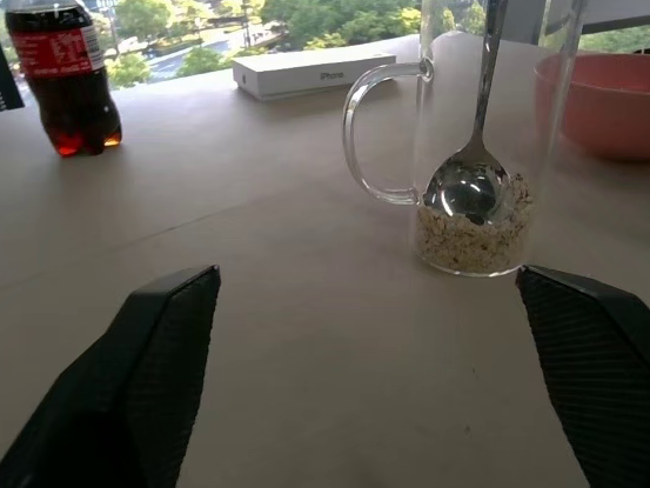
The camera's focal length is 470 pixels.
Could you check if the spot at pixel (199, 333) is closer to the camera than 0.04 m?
no
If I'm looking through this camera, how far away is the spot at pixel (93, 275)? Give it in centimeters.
approx. 23.2 cm
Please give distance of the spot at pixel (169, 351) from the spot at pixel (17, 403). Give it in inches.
approx. 5.1 in
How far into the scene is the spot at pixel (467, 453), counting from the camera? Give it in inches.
approx. 5.4 in
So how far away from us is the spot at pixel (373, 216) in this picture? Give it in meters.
approx. 0.273 m
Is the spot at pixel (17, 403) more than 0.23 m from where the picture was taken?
no
